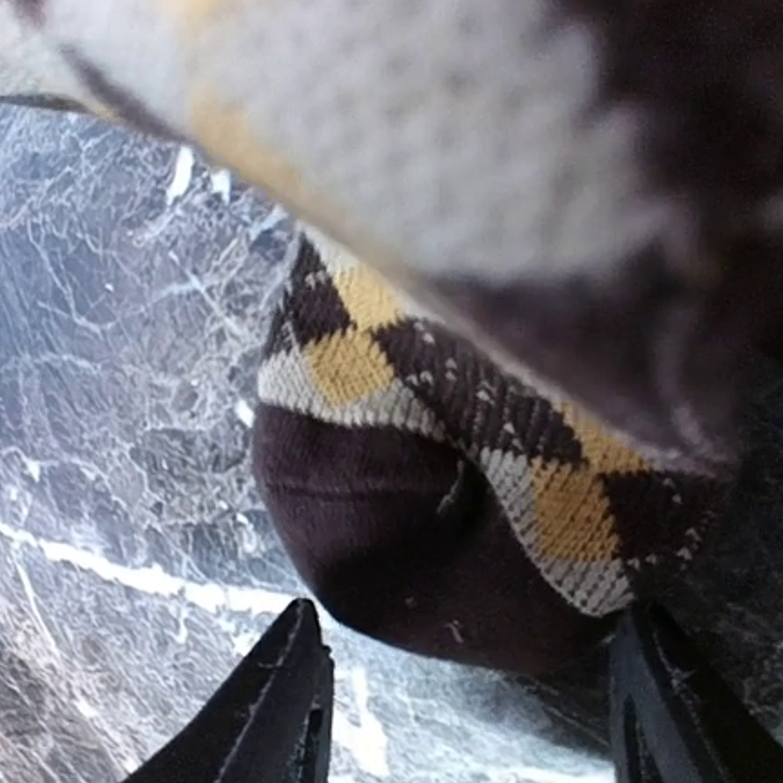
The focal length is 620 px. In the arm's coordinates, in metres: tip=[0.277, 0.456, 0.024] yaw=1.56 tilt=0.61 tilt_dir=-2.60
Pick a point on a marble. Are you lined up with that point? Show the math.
Marble: at (96, 570)
Going straight down, the gripper lands at: (490, 660)
Error right in the picture ~ -0.114 m
Error up in the picture ~ 0.001 m
Picture right, in the arm's axes = (cos(yaw), sin(yaw)) = (cos(1.56), sin(1.56)) = (0.011, 1.000)
Picture up, in the arm's axes = (-sin(yaw), cos(yaw)) = (-1.000, 0.011)
Move = error right * picture right + error up * picture up = -0.114 * (0.011, 1.000) + 0.001 * (-1.000, 0.011) = (-0.002, -0.114) m
Goal = tip + move = (0.277, 0.456) + (-0.002, -0.114) = (0.275, 0.342) m
Length of the move = sqrt((-0.002)**2 + (-0.114)**2) = 0.114 m
Lined up (within 0.02 m)? 0.114 >= 0.02, so no
